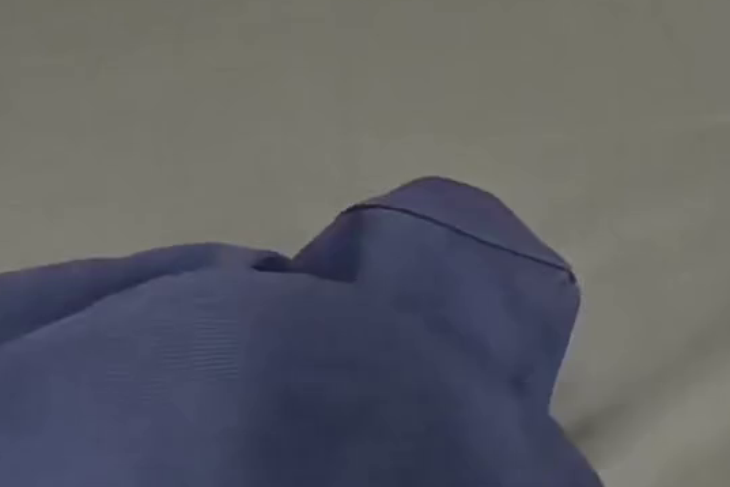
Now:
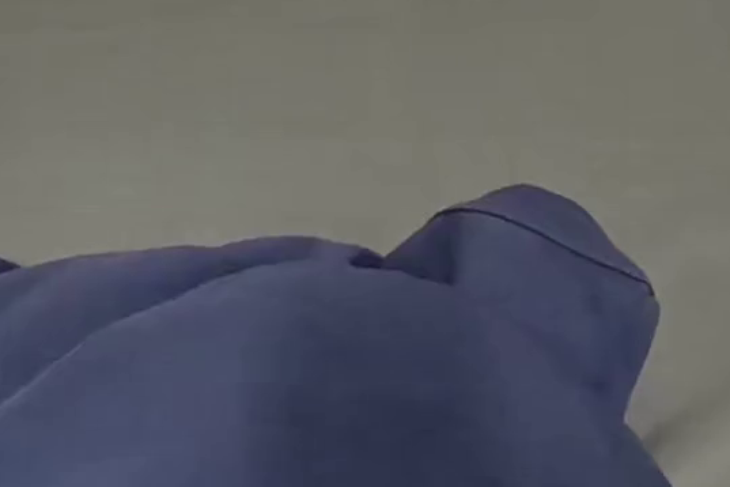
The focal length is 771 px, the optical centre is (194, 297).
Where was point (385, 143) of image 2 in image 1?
[303, 145]
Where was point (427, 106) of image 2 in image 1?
[346, 106]
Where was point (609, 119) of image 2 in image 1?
[535, 106]
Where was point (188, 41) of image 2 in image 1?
[108, 56]
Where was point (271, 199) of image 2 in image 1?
[187, 208]
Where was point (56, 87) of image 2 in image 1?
out of view
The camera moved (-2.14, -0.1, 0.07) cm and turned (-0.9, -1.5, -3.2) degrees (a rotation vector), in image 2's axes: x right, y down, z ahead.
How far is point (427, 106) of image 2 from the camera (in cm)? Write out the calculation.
In image 1: (346, 106)
Lens distortion: too large to triangulate
Estimated depth ~ 30.3 cm
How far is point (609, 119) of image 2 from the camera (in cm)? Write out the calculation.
In image 1: (535, 106)
Lens distortion: too large to triangulate
Estimated depth ~ 29.4 cm
